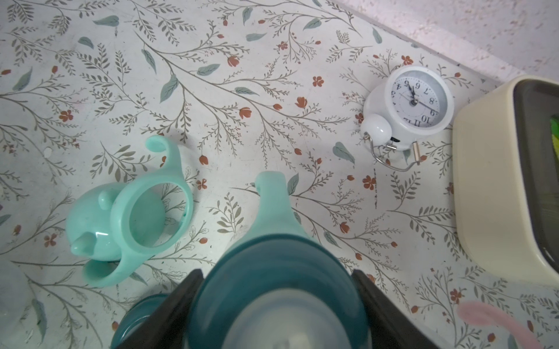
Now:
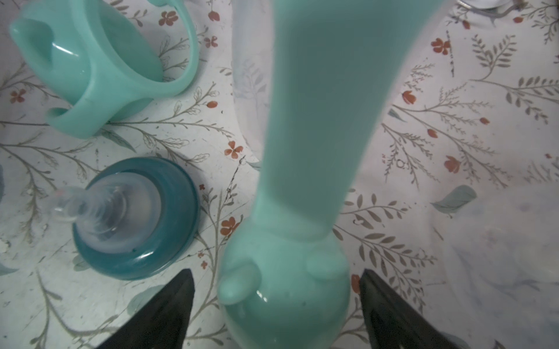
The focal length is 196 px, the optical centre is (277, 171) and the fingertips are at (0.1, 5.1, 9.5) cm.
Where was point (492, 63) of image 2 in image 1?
[403, 195]
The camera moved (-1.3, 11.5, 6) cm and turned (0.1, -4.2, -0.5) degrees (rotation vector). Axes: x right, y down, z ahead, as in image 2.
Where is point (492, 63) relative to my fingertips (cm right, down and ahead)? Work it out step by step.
Match in image 1: (403, 195)
Lens distortion: small
Without the rotation = (403, 195) rotated by (-0.1, 4.2, 0.5) degrees = (424, 198)
Shift in y = 198 - 63 = 135 px
Pixels from centre = 198 - 171 = 27 px
Depth = (focal length × move down - pixels from centre × move ahead) / shift = (196 × 11.5 - 27 × 6) / 135 = (2254 - 162) / 135 = 2092 / 135 = 15.5 cm
Right of the camera ≈ 17.1 cm
Down from the camera ≈ -8.0 cm
From the fingertips = (right, down, depth) - fingertips = (17.1, -8.0, 15.5) - (0.1, 5.1, 9.5) = (17.0, -13.1, 6.0) cm
Would the fingertips close on that exact spot? no
